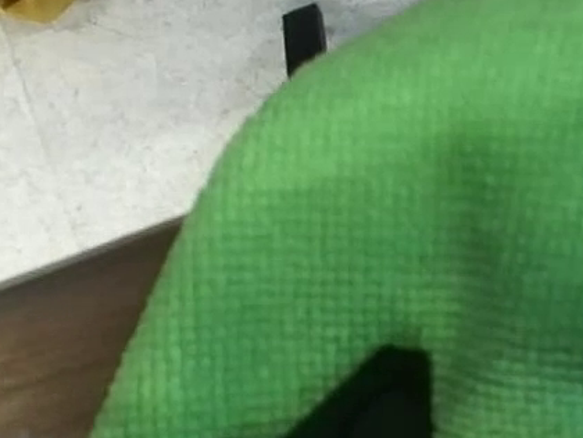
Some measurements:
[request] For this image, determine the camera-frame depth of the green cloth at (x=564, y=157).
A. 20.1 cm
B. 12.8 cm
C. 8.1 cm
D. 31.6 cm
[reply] B
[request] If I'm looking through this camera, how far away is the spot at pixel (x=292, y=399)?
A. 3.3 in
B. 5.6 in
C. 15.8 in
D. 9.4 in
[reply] B
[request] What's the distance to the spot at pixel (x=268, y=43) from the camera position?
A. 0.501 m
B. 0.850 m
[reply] B
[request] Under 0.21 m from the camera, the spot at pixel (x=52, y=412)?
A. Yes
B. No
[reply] A
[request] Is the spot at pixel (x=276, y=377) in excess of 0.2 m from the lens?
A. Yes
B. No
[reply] B
